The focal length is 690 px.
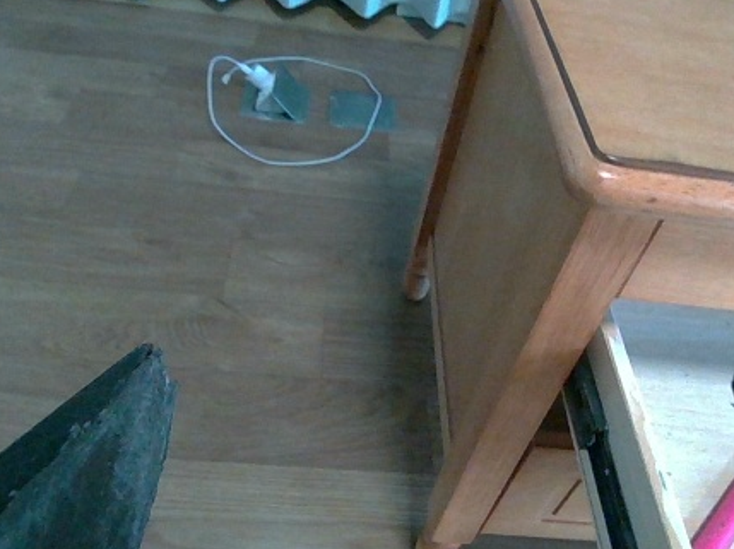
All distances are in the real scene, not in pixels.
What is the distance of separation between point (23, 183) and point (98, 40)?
0.48 meters

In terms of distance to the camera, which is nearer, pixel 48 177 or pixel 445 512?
pixel 445 512

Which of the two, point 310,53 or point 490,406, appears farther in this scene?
point 310,53

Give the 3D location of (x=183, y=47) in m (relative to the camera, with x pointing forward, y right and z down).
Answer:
(1.384, -0.377, -0.469)

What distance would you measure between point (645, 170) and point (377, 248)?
28.78 inches

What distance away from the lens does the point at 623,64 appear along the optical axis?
0.37 m

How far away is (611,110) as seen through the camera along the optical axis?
331 mm

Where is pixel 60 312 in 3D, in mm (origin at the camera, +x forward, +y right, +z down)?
(856, -381, 46)

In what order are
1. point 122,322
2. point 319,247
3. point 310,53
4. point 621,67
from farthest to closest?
point 310,53 → point 319,247 → point 122,322 → point 621,67

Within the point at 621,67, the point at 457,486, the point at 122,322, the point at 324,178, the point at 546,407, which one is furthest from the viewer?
the point at 324,178

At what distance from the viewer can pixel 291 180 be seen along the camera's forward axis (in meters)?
1.11

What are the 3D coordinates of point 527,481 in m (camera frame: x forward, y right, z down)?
(0.526, 0.123, 0.157)

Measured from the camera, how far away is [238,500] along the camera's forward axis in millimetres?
717

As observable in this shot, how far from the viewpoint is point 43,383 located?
2.568 feet

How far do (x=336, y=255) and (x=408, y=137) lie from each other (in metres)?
0.37

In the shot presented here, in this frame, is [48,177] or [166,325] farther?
[48,177]

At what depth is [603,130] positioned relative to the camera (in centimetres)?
31.6

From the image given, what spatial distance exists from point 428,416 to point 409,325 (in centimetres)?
14.3

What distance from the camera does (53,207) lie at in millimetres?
986

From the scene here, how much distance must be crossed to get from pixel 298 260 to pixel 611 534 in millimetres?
676

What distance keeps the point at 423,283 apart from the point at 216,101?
1.906 ft

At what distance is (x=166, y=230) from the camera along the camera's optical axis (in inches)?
38.87

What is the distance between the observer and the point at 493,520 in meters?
0.58
